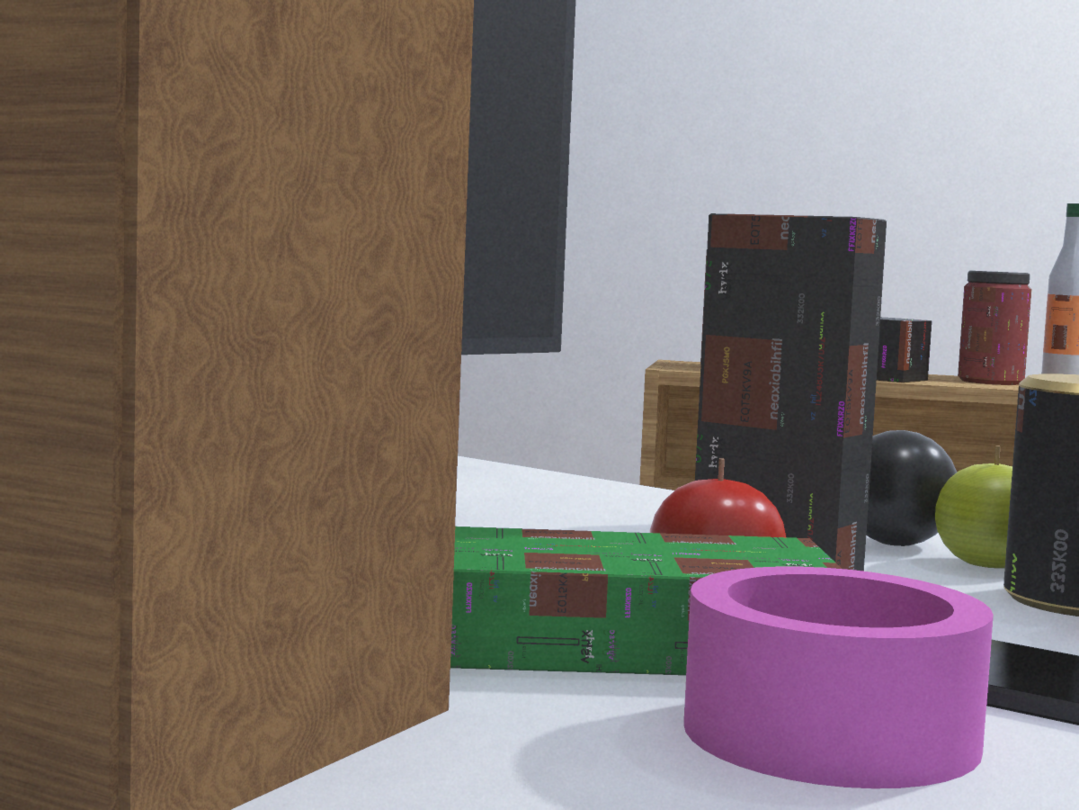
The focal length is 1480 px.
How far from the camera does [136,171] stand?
37.0cm

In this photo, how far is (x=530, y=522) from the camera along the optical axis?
0.882 m

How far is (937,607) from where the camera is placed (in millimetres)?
516

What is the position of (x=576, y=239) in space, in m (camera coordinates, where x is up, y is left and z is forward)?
(0.363, -0.082, 3.255)

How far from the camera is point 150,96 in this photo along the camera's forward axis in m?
0.372

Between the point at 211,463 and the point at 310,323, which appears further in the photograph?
the point at 310,323

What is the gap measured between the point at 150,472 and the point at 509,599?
8.45 inches

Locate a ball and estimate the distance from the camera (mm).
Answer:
(905,487), 822 mm

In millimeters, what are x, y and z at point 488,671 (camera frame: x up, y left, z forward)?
(-103, 20, 570)

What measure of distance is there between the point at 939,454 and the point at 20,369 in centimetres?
57.4

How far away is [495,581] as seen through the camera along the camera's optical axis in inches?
22.40

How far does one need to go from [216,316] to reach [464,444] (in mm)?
2948

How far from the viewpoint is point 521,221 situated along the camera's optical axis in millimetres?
1017

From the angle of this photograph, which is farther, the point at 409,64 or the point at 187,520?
the point at 409,64

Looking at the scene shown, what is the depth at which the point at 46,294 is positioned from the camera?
38.4 centimetres

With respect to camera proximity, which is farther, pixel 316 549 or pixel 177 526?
pixel 316 549

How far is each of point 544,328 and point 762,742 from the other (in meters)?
0.599

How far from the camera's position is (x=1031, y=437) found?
70.9 cm
